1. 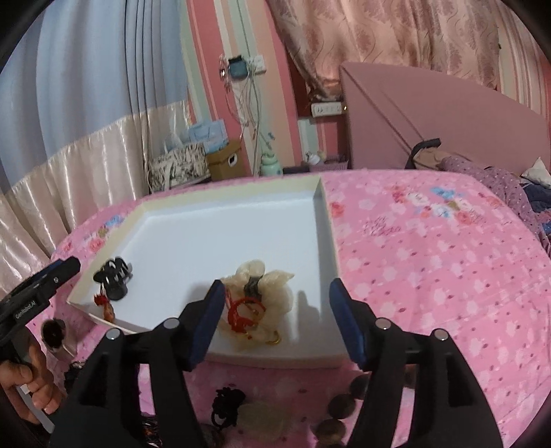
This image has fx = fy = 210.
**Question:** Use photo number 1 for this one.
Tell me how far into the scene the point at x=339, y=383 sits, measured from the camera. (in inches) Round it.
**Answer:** 4

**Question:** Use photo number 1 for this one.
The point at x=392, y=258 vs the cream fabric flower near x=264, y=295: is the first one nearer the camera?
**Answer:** no

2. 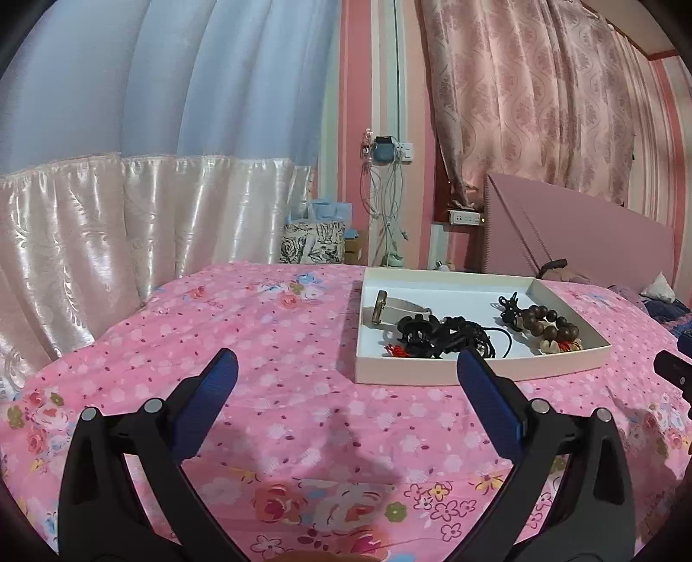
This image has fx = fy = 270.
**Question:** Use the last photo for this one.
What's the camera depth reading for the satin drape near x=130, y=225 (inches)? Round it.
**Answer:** 12

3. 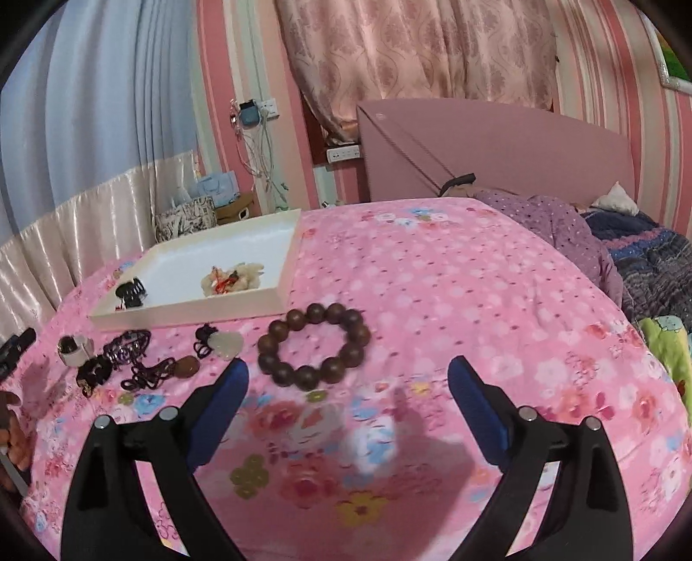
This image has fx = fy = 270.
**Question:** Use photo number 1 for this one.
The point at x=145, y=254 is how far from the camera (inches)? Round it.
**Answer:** 11

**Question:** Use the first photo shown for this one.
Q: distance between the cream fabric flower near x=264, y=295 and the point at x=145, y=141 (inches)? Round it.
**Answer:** 30

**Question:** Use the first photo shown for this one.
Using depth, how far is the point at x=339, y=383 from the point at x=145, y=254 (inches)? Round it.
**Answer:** 11

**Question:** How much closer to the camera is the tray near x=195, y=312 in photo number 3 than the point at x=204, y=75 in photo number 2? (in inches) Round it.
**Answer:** 4

